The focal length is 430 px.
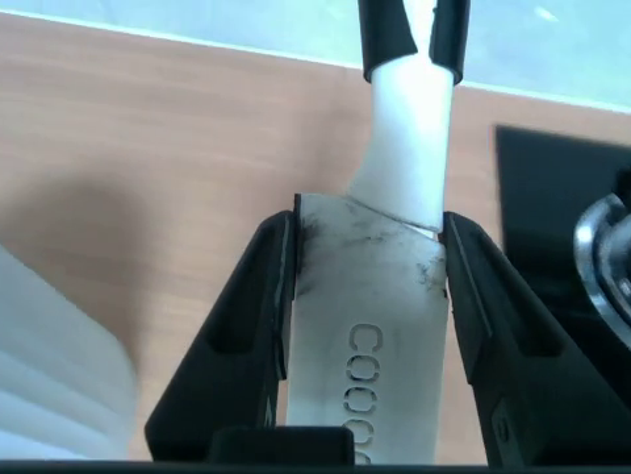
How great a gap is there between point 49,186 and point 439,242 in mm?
490

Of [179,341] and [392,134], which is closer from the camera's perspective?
[392,134]

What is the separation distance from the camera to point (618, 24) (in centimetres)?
43.5

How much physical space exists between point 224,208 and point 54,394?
0.262 m

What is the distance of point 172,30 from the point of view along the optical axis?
556 mm

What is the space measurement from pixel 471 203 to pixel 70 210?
1.425ft

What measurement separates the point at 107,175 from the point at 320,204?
43.9 cm

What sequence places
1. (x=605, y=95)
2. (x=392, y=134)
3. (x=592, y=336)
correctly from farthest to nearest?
(x=605, y=95) > (x=592, y=336) > (x=392, y=134)

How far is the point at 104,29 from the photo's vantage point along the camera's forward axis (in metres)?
0.585

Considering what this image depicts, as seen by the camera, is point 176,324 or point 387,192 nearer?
point 387,192

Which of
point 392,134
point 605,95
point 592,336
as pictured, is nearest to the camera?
point 392,134

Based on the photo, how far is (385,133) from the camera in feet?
0.399

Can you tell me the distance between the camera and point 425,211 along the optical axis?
122 mm

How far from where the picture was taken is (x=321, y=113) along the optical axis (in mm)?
527

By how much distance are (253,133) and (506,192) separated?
0.304 meters

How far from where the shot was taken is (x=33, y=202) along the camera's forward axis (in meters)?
0.468

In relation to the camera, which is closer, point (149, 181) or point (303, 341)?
point (303, 341)

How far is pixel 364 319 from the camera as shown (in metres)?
0.121

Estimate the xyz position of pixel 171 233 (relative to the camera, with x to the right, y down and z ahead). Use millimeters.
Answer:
(-146, -3, 443)

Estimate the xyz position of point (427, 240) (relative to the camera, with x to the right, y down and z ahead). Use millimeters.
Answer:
(32, 1, 122)

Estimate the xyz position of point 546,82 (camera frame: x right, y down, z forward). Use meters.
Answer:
(0.281, -0.189, 0.505)

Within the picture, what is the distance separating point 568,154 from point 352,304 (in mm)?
491

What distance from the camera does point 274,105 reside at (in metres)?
0.532
